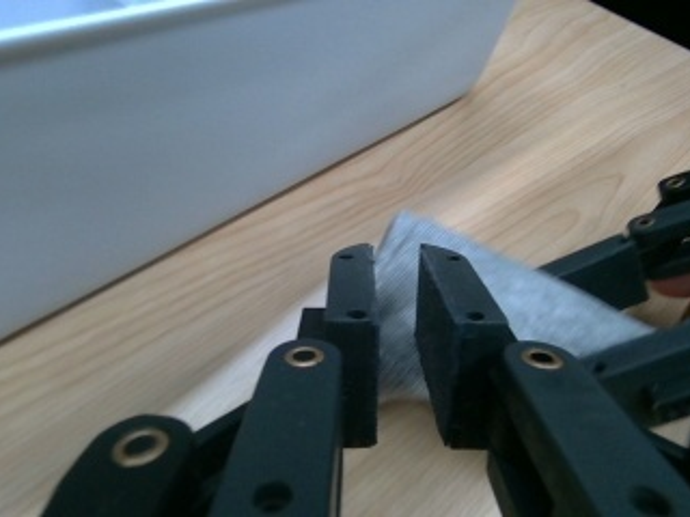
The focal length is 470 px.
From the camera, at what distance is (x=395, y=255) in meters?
0.113

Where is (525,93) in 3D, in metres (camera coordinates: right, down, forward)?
(0.104, -0.095, 0.268)

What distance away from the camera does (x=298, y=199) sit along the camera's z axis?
177mm

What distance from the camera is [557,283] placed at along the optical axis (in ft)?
0.364

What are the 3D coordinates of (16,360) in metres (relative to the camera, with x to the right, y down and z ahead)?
(-0.084, 0.026, 0.119)

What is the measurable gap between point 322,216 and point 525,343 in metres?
0.112

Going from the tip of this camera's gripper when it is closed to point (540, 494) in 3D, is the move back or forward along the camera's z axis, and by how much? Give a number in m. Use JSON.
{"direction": "back", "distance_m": 0.051}

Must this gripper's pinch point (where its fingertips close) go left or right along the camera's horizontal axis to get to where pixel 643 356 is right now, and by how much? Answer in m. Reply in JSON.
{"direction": "right", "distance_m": 0.057}

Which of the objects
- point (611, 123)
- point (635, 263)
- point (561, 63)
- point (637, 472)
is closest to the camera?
point (637, 472)

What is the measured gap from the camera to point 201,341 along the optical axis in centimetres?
13.3

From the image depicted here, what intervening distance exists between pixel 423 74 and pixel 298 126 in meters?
0.071

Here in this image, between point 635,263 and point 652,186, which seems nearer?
point 635,263

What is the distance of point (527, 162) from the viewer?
22.2 cm

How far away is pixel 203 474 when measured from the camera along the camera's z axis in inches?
2.42

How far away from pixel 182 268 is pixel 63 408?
0.050 meters

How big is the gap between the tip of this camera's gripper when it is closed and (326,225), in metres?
0.064

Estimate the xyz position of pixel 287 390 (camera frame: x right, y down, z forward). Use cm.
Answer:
(-0.8, 1.8, 6.3)

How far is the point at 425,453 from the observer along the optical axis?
4.86 inches

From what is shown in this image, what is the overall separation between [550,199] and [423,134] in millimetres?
65

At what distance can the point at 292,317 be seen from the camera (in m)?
0.143

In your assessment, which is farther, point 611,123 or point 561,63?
point 561,63

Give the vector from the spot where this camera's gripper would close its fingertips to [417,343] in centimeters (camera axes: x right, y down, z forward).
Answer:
(0.4, 1.1, -1.5)

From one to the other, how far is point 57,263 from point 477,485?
121 mm

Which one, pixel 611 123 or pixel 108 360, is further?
pixel 611 123

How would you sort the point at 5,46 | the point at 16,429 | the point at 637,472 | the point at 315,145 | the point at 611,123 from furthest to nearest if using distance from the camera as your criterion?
the point at 611,123, the point at 315,145, the point at 16,429, the point at 5,46, the point at 637,472

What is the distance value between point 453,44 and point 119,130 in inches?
5.73

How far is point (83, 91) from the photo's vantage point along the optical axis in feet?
0.297
